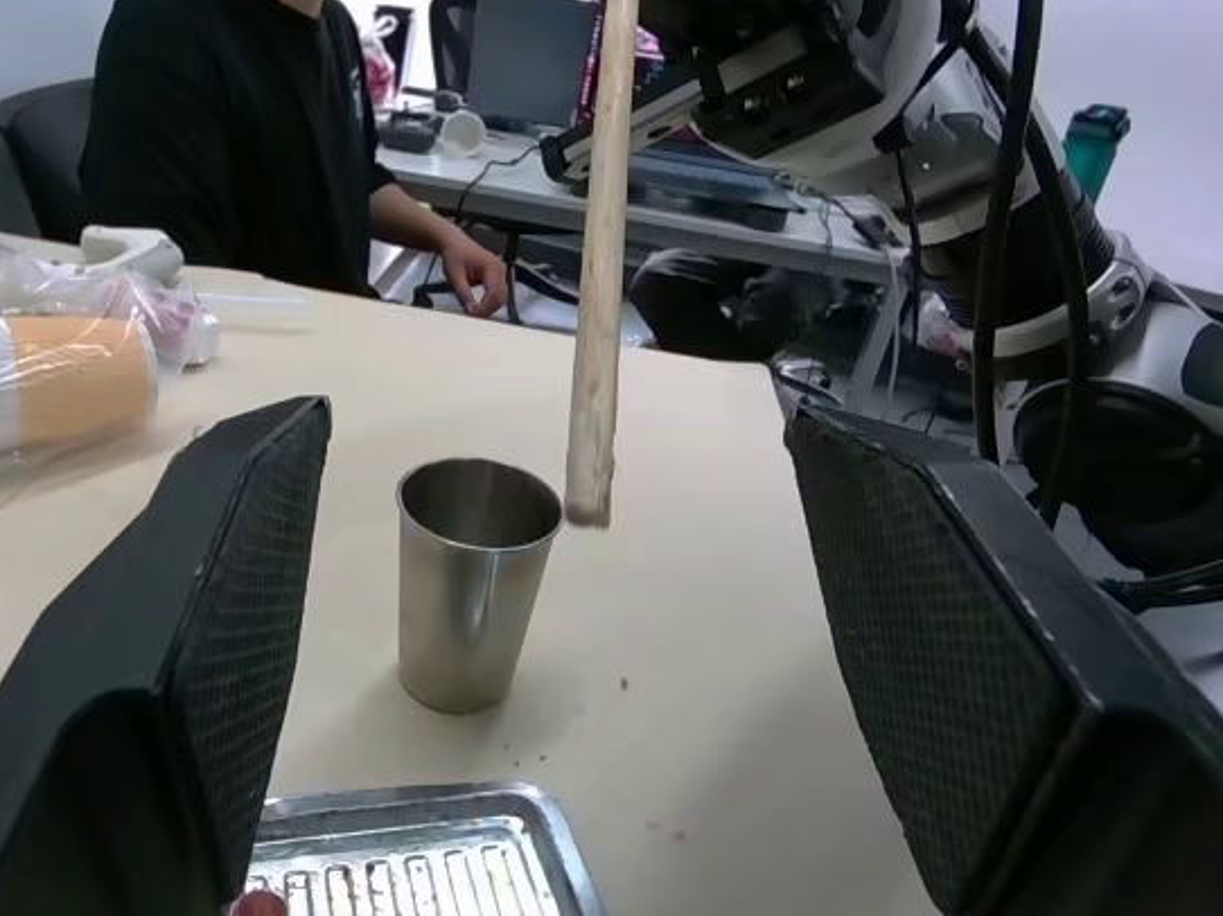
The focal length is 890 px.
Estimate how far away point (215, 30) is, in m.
0.849
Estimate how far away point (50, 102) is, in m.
0.917
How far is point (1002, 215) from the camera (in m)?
0.249
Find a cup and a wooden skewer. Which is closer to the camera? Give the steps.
Cup: at (479, 520), depth ≈ 35.5 cm
Wooden skewer: at (583, 474), depth ≈ 10.6 cm
Compare the depths: 10.6 < 35.5
Closer to the camera: wooden skewer
